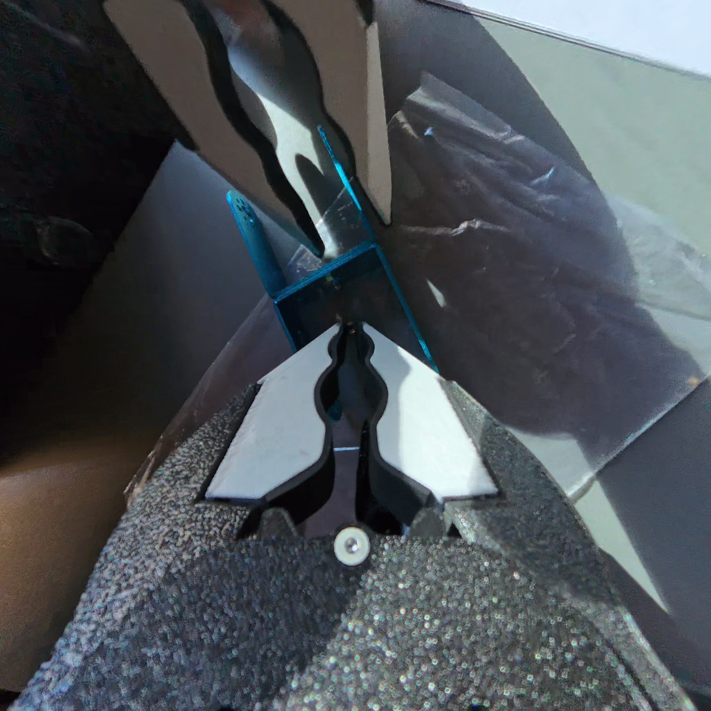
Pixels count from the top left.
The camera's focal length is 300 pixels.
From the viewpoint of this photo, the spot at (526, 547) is 5.5 cm away.
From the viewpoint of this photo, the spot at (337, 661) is 4.0 cm away.
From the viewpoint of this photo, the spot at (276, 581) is 4.7 cm away.
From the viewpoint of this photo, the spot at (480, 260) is 14.2 cm away.
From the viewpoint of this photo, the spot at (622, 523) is 12.9 cm away.
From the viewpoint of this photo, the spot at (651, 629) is 12.7 cm away.
